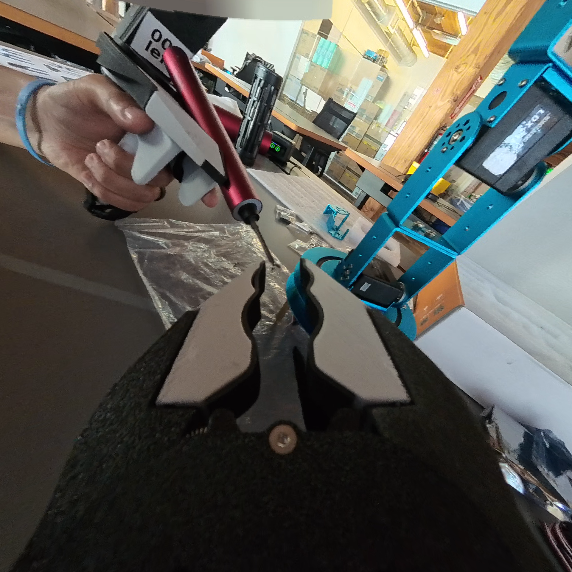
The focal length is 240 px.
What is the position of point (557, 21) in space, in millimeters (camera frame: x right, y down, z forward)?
(113, -110, 100)

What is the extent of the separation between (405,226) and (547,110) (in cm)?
7.8

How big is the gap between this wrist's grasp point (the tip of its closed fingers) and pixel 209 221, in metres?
0.221

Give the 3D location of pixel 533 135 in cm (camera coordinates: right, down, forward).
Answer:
(12.7, -7.7, 12.3)

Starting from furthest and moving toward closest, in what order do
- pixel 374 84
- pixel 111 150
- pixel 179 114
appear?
pixel 374 84 > pixel 111 150 > pixel 179 114

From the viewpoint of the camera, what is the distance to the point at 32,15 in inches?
26.80

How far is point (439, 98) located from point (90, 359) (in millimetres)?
2897

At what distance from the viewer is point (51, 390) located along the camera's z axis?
0.138 meters

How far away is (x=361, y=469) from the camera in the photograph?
0.154 feet

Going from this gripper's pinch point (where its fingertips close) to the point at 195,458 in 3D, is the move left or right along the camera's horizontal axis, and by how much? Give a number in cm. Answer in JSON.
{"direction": "left", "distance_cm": 1.7}

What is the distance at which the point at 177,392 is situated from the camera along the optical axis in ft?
0.213

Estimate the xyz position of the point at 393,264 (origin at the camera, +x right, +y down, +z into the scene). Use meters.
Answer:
(0.225, -0.044, 0.503)

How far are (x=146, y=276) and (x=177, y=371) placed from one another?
181 mm

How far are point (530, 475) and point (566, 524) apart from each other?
34 mm

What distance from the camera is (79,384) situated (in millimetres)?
145

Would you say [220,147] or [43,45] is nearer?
[220,147]

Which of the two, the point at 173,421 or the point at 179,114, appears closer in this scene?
the point at 173,421

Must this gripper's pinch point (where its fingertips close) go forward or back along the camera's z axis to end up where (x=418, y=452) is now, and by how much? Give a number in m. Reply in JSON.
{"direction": "back", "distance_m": 0.100}

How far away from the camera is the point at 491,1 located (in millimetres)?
1742

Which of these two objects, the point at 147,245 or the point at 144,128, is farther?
the point at 147,245

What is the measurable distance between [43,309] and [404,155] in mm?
2825

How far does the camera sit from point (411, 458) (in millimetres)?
49

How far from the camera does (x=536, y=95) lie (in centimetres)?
11.3

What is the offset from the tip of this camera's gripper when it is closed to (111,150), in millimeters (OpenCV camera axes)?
(-135, -90, 34)

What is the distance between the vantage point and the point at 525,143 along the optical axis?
126 millimetres

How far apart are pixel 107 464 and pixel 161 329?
153 millimetres

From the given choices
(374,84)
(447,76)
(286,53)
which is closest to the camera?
(447,76)
